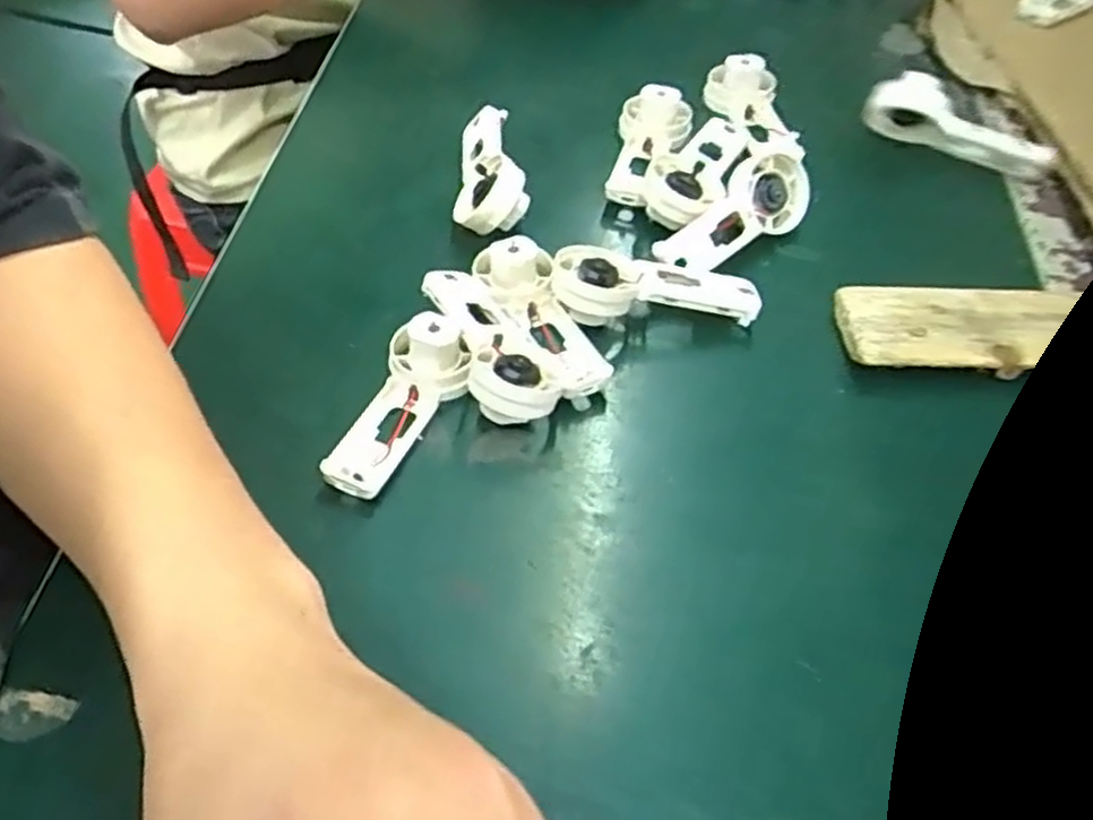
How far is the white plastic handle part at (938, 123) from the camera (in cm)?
44.5
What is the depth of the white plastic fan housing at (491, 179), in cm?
44.1
